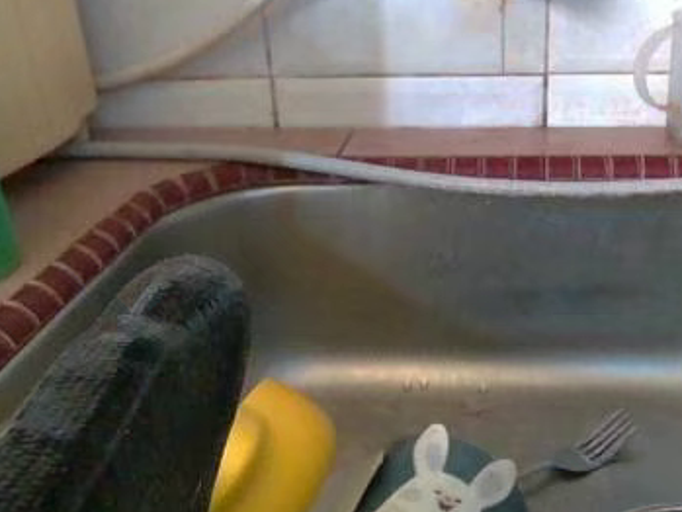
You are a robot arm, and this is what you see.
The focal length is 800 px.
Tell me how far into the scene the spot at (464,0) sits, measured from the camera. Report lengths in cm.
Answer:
about 51 cm
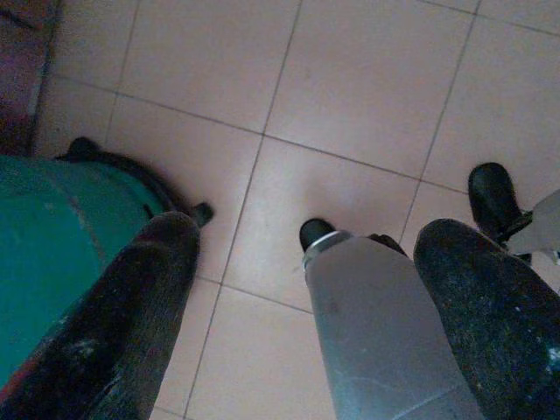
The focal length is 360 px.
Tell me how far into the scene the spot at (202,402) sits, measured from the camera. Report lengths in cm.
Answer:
about 68 cm
